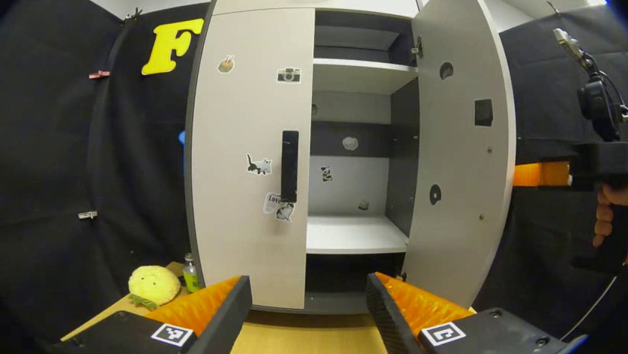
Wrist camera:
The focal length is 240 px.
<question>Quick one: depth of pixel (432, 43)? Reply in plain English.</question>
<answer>The z-distance from the camera to pixel (432, 43) is 35.3 centimeters.</answer>
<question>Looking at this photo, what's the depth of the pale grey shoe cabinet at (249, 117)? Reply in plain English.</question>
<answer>The camera sees the pale grey shoe cabinet at (249, 117) at a depth of 45.8 centimeters.</answer>
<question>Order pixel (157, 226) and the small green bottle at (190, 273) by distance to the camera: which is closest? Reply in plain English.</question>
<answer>Between pixel (157, 226) and the small green bottle at (190, 273), the one closer to the camera is the small green bottle at (190, 273).</answer>
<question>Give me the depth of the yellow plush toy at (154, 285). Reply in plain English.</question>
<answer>The estimated depth of the yellow plush toy at (154, 285) from the camera is 57.7 centimeters.</answer>
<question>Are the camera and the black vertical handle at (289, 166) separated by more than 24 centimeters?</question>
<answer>yes</answer>
